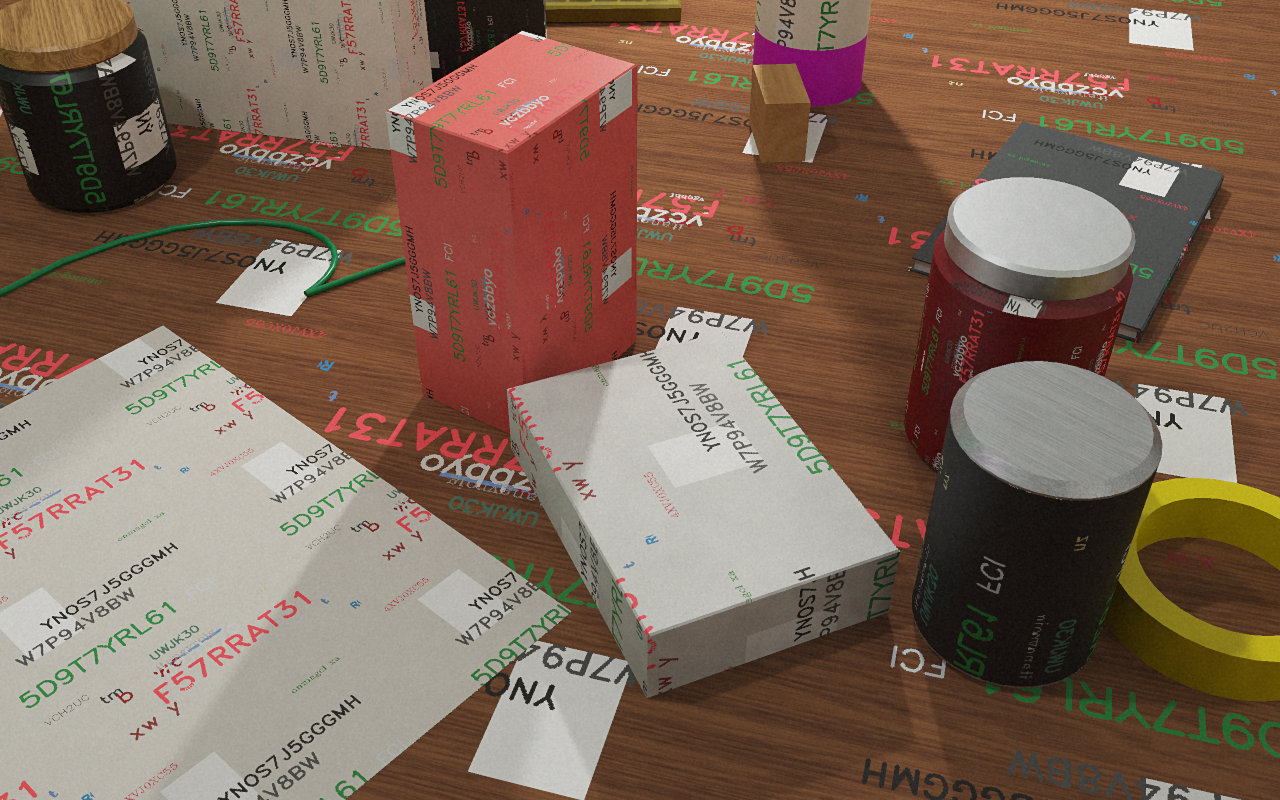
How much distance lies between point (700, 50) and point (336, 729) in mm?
611

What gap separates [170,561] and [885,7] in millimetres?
700

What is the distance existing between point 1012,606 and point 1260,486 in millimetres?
194

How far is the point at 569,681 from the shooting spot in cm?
51.5

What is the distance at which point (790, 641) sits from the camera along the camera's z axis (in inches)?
20.67

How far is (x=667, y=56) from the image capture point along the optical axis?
3.093 feet

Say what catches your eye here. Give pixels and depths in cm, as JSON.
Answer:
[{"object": "can", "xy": [1031, 520], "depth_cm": 45.3}]

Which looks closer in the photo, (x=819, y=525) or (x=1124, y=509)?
(x=1124, y=509)

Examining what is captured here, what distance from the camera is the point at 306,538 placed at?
0.57m

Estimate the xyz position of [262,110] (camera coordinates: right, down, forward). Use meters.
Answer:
(-0.241, -0.185, 0.837)

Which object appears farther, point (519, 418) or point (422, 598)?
point (519, 418)

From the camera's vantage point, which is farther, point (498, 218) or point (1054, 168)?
point (1054, 168)

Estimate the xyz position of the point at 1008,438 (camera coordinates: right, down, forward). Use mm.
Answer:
(129, 13, 460)

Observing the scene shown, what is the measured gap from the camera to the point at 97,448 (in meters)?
0.62

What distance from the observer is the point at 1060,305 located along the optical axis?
0.53m

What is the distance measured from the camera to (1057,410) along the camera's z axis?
0.47 metres

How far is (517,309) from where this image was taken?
572 millimetres

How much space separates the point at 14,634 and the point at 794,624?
314 millimetres
